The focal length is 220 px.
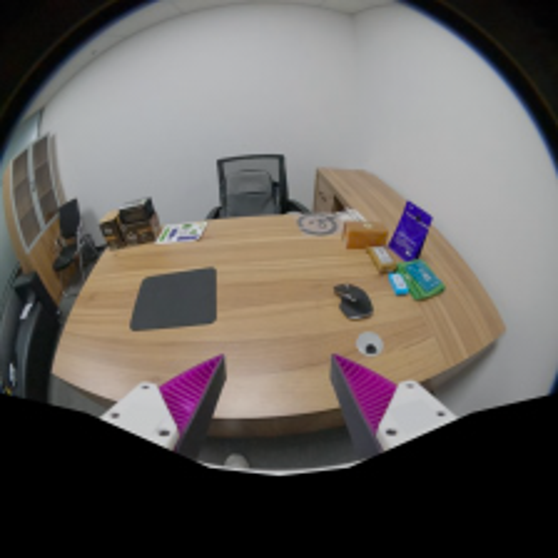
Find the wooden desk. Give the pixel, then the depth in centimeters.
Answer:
[250,337], 48.7 centimeters

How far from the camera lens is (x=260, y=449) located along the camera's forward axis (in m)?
0.85

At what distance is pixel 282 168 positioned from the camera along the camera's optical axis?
124.1cm

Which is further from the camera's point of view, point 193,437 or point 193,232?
point 193,232

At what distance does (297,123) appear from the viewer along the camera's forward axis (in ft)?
4.81

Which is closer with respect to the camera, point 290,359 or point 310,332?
point 290,359

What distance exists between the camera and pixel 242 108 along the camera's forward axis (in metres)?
1.33

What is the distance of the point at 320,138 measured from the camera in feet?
5.15

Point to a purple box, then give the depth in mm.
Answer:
(412, 230), 644 mm

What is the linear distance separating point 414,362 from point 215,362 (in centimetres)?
48.6

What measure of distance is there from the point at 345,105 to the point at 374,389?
2.04m

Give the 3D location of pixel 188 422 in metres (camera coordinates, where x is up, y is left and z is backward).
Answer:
(-0.065, 0.041, -0.076)

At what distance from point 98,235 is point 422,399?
2.91 meters

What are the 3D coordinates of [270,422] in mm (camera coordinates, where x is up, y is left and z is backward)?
(-310, 19, -395)

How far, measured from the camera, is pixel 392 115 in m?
1.00

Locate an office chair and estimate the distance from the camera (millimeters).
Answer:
[250,183], 1153 millimeters

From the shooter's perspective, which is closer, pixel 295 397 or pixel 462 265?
pixel 295 397

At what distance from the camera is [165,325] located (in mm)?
497

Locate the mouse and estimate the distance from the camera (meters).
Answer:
(354, 300), 0.511 meters

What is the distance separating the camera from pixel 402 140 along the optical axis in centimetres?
101.7

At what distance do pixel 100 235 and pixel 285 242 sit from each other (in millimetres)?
2443
